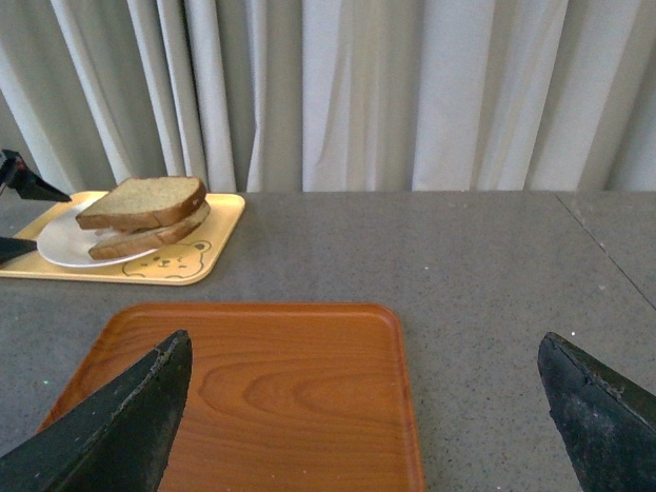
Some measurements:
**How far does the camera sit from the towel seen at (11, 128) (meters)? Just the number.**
No towel visible

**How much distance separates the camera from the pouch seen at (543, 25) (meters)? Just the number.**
Can't see any pouch

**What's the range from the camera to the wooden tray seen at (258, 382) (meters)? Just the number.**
0.379

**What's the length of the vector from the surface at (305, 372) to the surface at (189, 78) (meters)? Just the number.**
0.463

